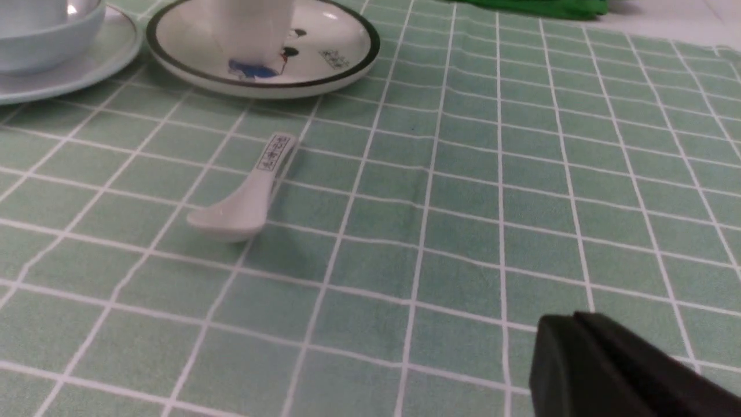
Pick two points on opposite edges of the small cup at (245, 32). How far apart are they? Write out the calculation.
Actual size: about 6.1 cm
Endpoints: (212, 32), (288, 32)
Size in the image = 288 - 212 = 76 px
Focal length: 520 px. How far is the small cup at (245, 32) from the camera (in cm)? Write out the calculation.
Distance = focal length * actual size / size in the image = 520 * 6.1 / 76 = 41.7 cm
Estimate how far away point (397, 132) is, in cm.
39.6
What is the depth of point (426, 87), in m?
0.450
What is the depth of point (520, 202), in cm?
35.0
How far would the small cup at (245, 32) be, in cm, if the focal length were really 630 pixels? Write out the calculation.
Distance = focal length * actual size / size in the image = 630 * 6.1 / 76 = 50.6 cm
